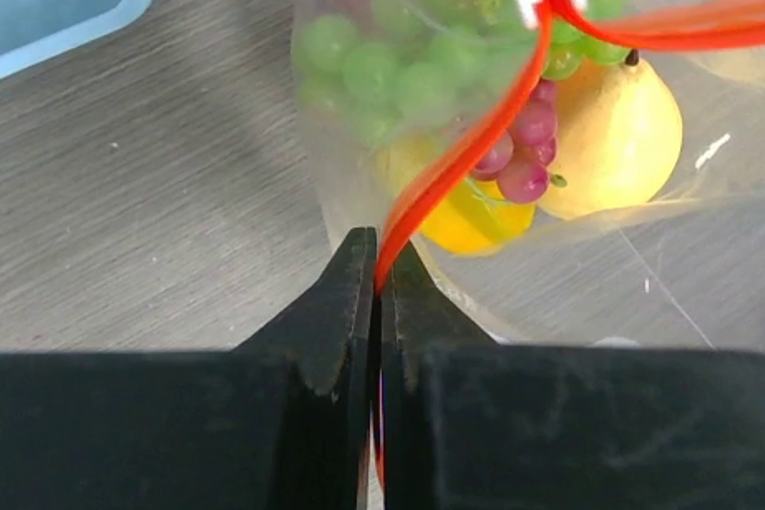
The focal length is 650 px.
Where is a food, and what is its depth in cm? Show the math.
Location: (618, 110)
Edge pixels: (604, 208), (628, 66)
Size in the image = sqrt((628 - 604)^2 + (208 - 66)^2) = 144 px
Actual size: about 6.1 cm
Distance = focal length * actual size / size in the image = 650 * 6.1 / 144 = 27.5 cm
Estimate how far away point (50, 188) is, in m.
0.270
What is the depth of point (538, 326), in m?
0.369
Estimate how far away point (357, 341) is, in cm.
8.6
